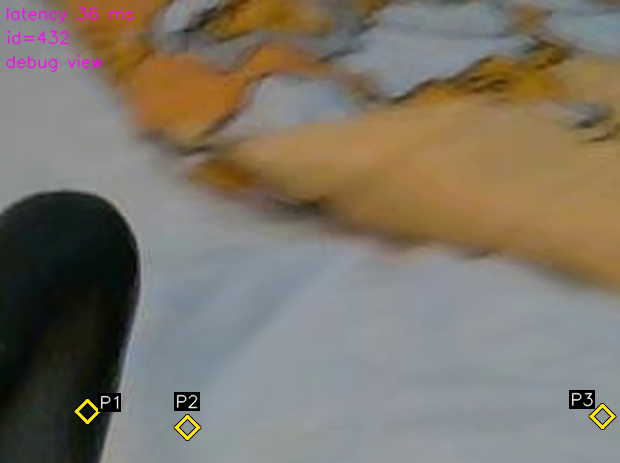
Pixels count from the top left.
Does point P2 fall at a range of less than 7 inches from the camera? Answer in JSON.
{"answer": false}
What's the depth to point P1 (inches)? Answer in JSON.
{"answer_in": 3.5}
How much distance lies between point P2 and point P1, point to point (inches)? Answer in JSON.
{"answer_in": 10.7}
